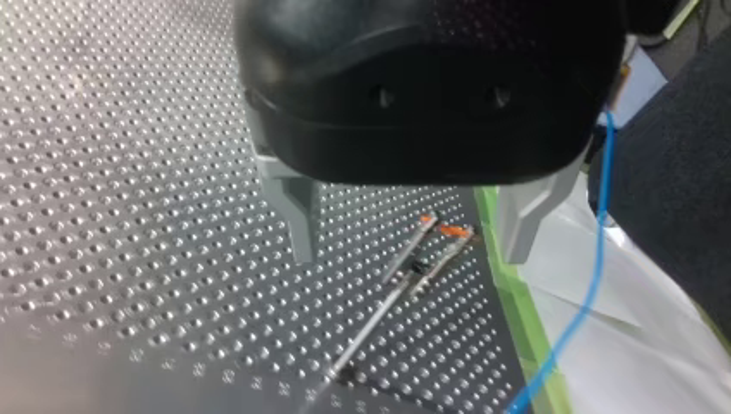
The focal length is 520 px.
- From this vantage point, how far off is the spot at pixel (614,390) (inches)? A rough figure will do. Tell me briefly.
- Looks like 22 in.
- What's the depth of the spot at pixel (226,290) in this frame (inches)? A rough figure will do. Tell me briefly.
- 16 in from the camera.
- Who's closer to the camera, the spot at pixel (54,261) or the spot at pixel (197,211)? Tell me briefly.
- Going with the spot at pixel (54,261).
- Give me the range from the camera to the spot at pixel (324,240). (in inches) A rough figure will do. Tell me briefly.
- 20 in.
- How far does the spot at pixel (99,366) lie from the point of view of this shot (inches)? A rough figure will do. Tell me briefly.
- Maybe 13 in.
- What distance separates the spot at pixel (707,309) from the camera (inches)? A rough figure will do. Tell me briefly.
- Looks like 32 in.
